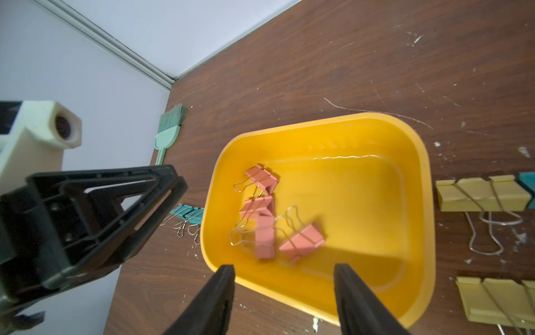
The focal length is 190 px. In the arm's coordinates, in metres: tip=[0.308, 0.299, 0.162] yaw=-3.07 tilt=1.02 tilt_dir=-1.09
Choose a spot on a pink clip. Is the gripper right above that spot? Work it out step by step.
Pink clip: pixel (307, 239)
Going straight down, the gripper lands at: (345, 269)
Offset right in the image ≈ -0.036 m
Offset up in the image ≈ 0.030 m
Image right, in the arm's axes = (cos(yaw), sin(yaw)) = (cos(-3.07), sin(-3.07)) = (-0.997, -0.072)
Image up, in the arm's axes = (-sin(yaw), cos(yaw)) = (0.072, -0.997)
Move = offset right * image right + offset up * image up = -0.036 * (-0.997, -0.072) + 0.030 * (0.072, -0.997) = (0.038, -0.027) m
New position = tip + move = (0.308, 0.299) + (0.038, -0.027) = (0.346, 0.272) m
Distance to move = sqrt(0.038^2 + (-0.027)^2) = 0.047 m
Lined up (within 0.02 m)? 0.047 >= 0.02, so no
